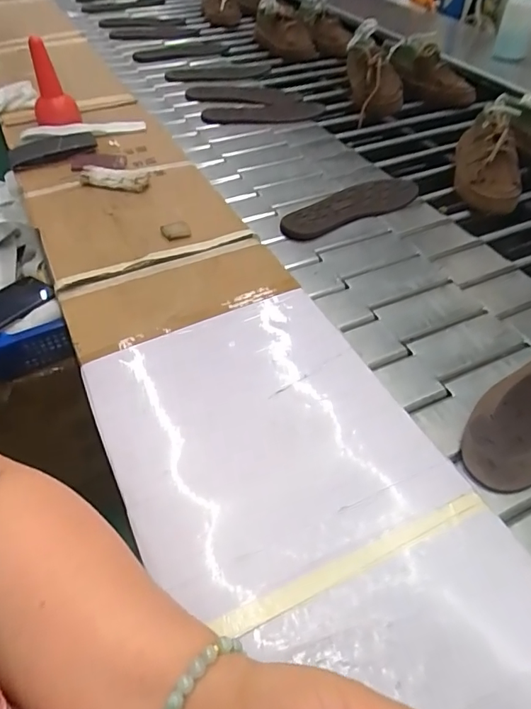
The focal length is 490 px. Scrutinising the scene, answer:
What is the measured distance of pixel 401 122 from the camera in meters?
0.945

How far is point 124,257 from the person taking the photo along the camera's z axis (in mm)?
577

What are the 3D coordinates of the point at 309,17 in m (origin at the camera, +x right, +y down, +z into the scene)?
(0.115, -0.889, 1.284)

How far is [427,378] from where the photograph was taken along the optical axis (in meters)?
0.518

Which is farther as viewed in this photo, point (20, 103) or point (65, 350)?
point (20, 103)

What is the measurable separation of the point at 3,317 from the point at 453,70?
39.07 inches

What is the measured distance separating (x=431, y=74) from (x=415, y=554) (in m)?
1.031

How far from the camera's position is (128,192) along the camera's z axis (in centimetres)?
68.5

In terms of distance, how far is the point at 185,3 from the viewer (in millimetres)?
1621

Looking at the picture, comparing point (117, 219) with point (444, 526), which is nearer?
point (444, 526)

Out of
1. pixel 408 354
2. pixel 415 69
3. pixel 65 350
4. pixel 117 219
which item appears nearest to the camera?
pixel 408 354

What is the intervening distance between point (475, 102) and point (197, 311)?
0.844 metres

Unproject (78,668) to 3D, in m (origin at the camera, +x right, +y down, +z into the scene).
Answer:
(-0.082, 0.136, 0.212)

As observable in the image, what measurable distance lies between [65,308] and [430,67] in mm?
941

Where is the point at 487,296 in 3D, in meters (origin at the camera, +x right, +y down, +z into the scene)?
(0.278, -0.072, 0.608)

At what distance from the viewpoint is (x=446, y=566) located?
1.099 feet

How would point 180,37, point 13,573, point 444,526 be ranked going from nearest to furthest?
point 13,573 < point 444,526 < point 180,37

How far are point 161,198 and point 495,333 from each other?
469mm

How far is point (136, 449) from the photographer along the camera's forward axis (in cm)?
41.0

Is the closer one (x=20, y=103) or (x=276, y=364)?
(x=276, y=364)

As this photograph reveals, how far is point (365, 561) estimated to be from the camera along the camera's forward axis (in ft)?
1.123

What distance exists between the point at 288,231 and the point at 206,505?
444mm

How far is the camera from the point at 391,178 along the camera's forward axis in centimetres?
81.5
